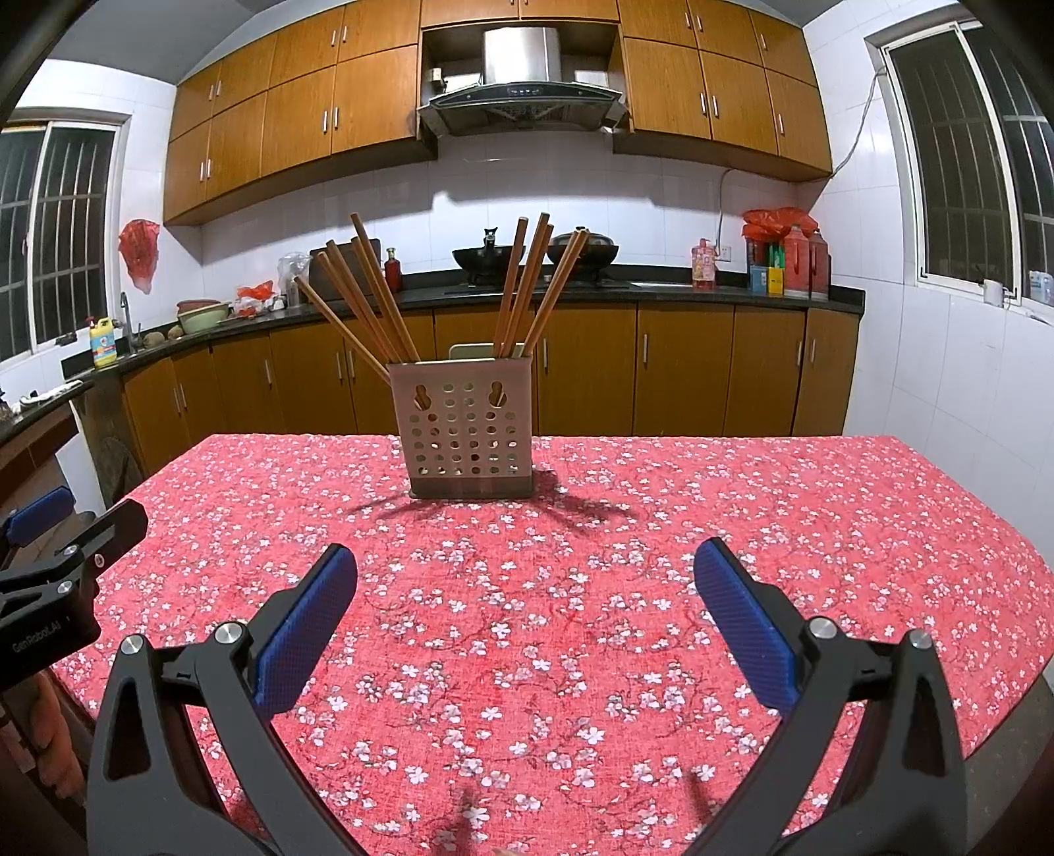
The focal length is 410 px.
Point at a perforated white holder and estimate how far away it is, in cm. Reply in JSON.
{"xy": [462, 411], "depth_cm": 36.6}
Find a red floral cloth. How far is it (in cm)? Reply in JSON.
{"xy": [525, 679], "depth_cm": 20.7}
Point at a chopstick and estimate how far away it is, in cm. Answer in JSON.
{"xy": [510, 290], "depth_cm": 29.8}
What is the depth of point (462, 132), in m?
1.581
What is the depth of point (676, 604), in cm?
25.6
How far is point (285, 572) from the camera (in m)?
0.286
